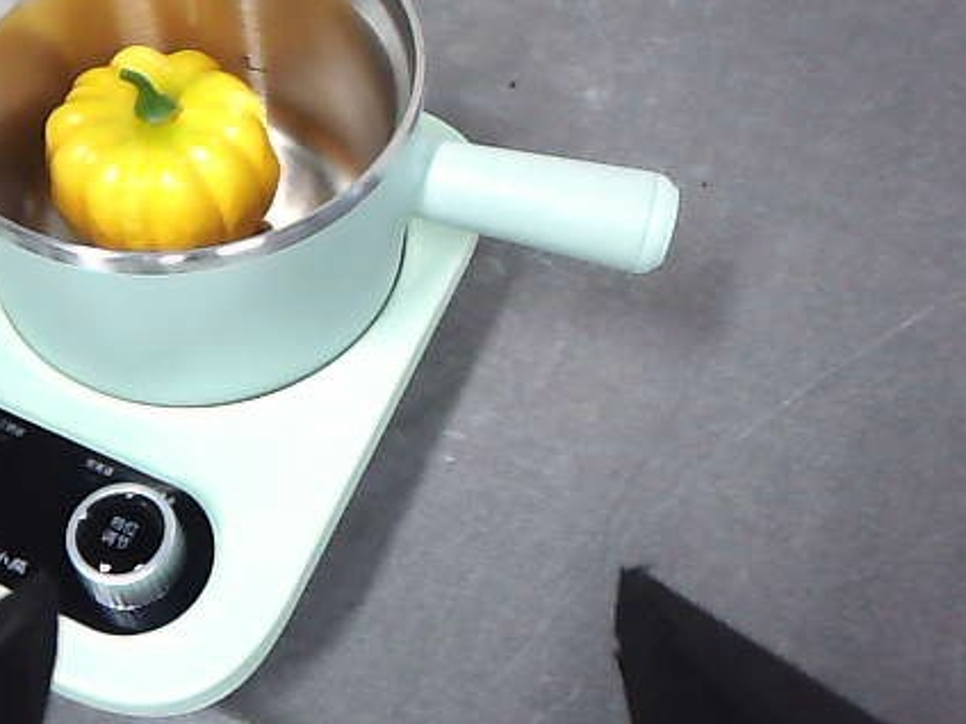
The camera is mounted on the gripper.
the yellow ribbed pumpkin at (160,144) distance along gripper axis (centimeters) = 25
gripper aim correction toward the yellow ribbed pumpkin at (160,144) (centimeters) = 6 left / 1 up
